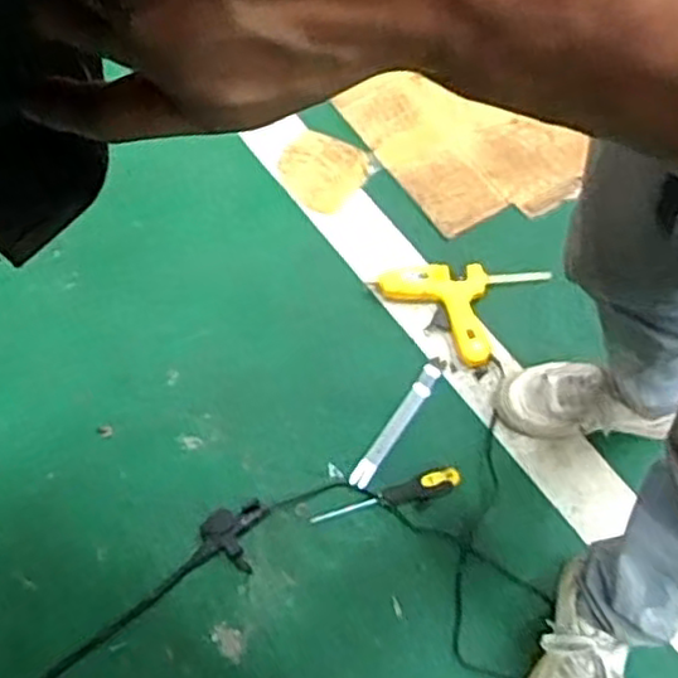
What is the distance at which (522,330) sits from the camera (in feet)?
4.308

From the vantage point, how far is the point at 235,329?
1287mm

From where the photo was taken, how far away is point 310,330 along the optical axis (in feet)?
4.255

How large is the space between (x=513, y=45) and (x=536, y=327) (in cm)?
114.6

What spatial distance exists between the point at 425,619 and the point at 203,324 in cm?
54.1

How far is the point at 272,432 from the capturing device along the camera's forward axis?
3.937ft

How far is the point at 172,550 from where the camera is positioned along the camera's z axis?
110.1cm

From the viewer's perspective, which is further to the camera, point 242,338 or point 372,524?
point 242,338

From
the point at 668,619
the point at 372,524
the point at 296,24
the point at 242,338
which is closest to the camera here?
the point at 296,24

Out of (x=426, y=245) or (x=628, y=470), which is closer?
(x=628, y=470)

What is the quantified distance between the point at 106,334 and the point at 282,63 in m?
1.126

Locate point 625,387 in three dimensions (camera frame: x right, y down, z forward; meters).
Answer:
(0.362, 0.061, 1.074)

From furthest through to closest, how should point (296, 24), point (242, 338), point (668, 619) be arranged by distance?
point (242, 338)
point (668, 619)
point (296, 24)

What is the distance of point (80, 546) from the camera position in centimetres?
109.6

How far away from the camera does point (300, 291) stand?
4.373 ft

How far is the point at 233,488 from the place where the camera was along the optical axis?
1.147 metres

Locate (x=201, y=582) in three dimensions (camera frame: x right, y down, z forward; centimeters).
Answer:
(-18.1, 32.0, 109.3)

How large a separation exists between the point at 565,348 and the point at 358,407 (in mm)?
340

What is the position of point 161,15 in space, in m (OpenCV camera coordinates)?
(-0.040, -0.073, 0.188)

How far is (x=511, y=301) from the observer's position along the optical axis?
1328mm

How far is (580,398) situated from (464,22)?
1059mm

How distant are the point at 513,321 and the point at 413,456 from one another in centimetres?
28.3

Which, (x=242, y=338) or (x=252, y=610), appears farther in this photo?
(x=242, y=338)
